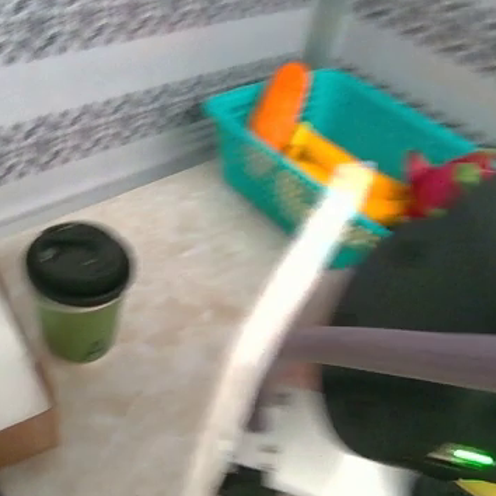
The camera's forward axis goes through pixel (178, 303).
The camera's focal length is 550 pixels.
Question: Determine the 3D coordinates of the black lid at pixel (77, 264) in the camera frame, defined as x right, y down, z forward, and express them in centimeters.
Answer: (-7.8, -3.0, 43.0)

